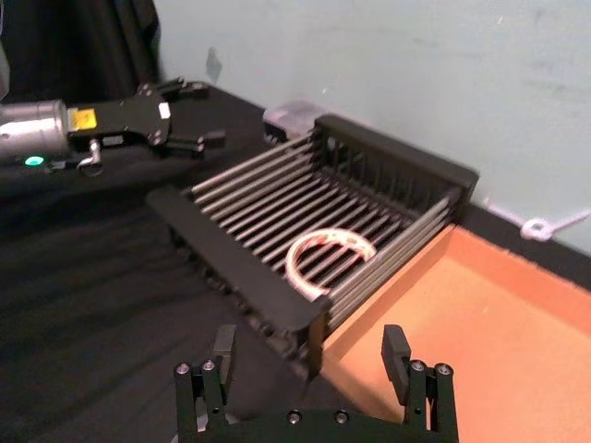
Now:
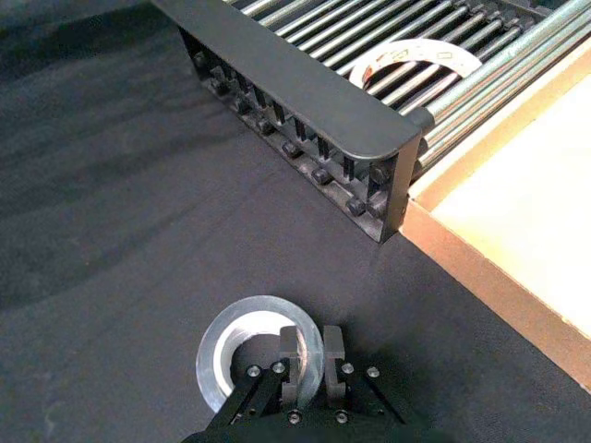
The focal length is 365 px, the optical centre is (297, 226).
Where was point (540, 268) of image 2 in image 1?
hidden
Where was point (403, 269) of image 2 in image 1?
[323, 401]
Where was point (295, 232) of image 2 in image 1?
[245, 373]
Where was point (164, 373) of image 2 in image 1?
out of view
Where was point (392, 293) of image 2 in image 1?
hidden
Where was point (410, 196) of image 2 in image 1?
[323, 349]
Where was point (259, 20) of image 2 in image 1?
[223, 208]
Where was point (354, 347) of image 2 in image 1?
out of view
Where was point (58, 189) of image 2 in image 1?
[50, 338]
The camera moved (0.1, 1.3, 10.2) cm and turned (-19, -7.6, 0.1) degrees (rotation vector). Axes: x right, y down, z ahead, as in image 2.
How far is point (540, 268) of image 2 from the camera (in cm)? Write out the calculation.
Same point in image 1: hidden, so can't triangulate
Depth by eye ≈ 19.2 cm
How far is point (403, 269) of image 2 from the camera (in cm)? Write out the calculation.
Same point in image 1: (323, 401)
Lens distortion: small
Without the rotation = (323, 401) rotated by (19, 7.6, -0.1) degrees = (368, 270)
Parallax in x = 368 - 403 = -35 px
Pixels from centre = 368 - 297 = 71 px
Depth = (focal length · move right - pixels from centre · move ahead) / parallax = (365 · 0.1 - 71 · 10.2) / (-35) = (36.5 - 724.2) / (-35) = -687.7 / (-35) = 19.6 cm
